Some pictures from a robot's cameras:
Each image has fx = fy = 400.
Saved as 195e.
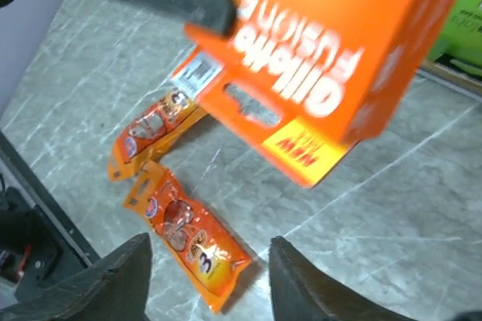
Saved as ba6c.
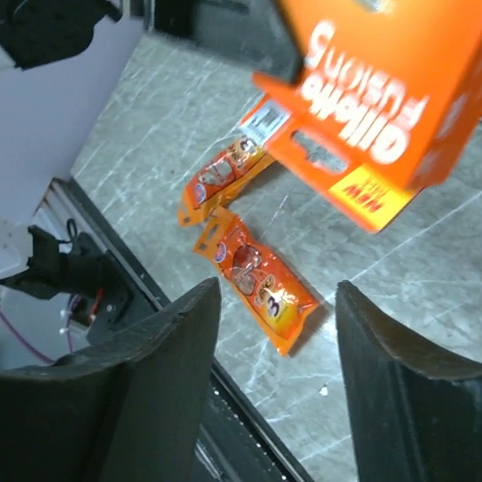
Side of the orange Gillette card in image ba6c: right.
